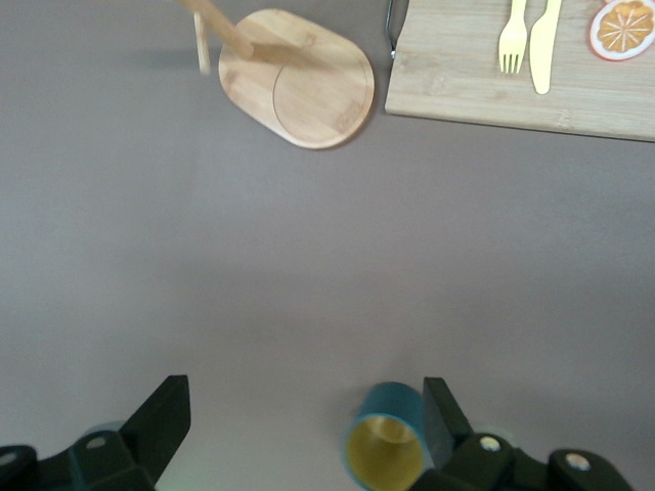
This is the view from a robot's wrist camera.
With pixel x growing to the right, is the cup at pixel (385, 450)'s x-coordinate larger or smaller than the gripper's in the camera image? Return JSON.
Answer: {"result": "larger"}
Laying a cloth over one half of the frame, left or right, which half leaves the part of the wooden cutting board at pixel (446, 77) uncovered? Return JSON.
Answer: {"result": "left"}
